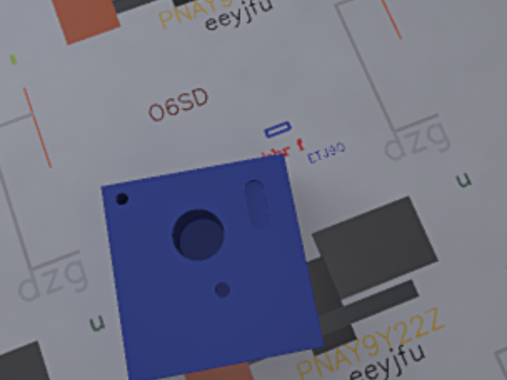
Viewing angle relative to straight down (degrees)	12
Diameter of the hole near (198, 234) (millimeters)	29
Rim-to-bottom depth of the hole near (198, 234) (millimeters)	36
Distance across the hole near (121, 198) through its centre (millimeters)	7
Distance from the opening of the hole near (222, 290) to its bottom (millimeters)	6
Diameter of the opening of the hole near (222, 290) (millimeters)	8
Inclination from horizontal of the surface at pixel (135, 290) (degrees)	0
